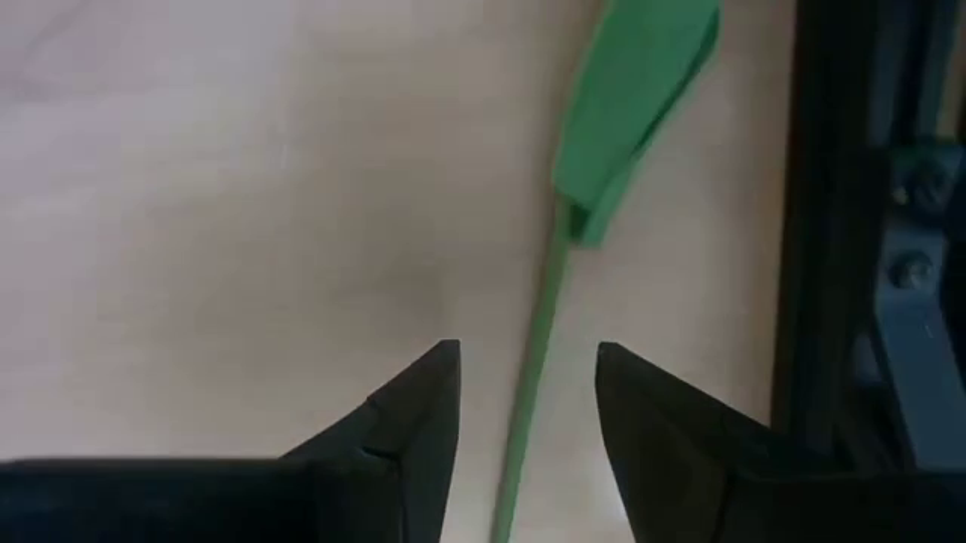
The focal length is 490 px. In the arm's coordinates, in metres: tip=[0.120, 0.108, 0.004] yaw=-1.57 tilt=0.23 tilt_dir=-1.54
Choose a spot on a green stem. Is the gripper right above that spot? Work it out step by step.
Green stem: pixel (532, 362)
Going straight down, the gripper lands at: (509, 325)
Offset right in the image ~ 0.007 m
Offset up in the image ~ -0.011 m
Image right, in the arm's axes = (cos(yaw), sin(yaw)) = (cos(-1.57), sin(-1.57)) = (0.001, -1.000)
Image up, in the arm's axes = (-sin(yaw), cos(yaw)) = (1.000, 0.001)
Move = offset right * image right + offset up * image up = 0.007 * (0.001, -1.000) + (-0.011) * (1.000, 0.001) = (-0.011, -0.007) m
New position = tip + move = (0.120, 0.108) + (-0.011, -0.007) = (0.109, 0.101) m
Length of the move = sqrt((-0.011)**2 + (-0.007)**2) = 0.013 m
Lined up (within 0.02 m)? 0.013 < 0.02, so yes
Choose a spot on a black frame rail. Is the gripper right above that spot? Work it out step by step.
Black frame rail: pixel (846, 227)
Going straight down, the gripper lands at: (509, 325)
Offset right in the image ~ 0.083 m
Offset up in the image ~ 0.025 m
Image right, in the arm's axes = (cos(yaw), sin(yaw)) = (cos(-1.57), sin(-1.57)) = (0.001, -1.000)
Image up, in the arm's axes = (-sin(yaw), cos(yaw)) = (1.000, 0.001)
Move = offset right * image right + offset up * image up = 0.083 * (0.001, -1.000) + 0.025 * (1.000, 0.001) = (0.025, -0.083) m
New position = tip + move = (0.120, 0.108) + (0.025, -0.083) = (0.145, 0.025) m
Length of the move = sqrt(0.025**2 + (-0.083)**2) = 0.087 m
Lined up (within 0.02 m)? 0.087 >= 0.02, so no
